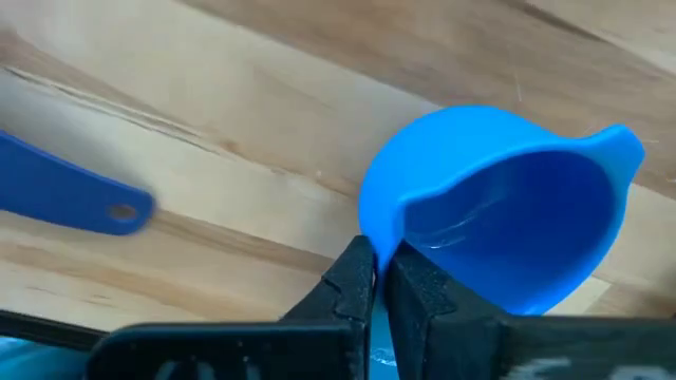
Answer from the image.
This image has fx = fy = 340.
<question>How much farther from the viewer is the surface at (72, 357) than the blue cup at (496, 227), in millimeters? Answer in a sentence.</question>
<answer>From the camera, the surface at (72, 357) is more distant than the blue cup at (496, 227) by 60 mm.</answer>
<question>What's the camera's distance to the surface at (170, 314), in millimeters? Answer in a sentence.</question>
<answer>By my estimate, the surface at (170, 314) is 192 mm from the camera.</answer>
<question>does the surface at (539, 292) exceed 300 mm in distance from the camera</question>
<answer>no</answer>
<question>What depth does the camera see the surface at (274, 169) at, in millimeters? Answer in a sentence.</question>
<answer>In camera coordinates, the surface at (274, 169) has a depth of 151 mm.</answer>
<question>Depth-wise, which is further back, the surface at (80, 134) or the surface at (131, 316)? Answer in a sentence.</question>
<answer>Of the surface at (80, 134) and the surface at (131, 316), the one with the larger depth is the surface at (131, 316).</answer>
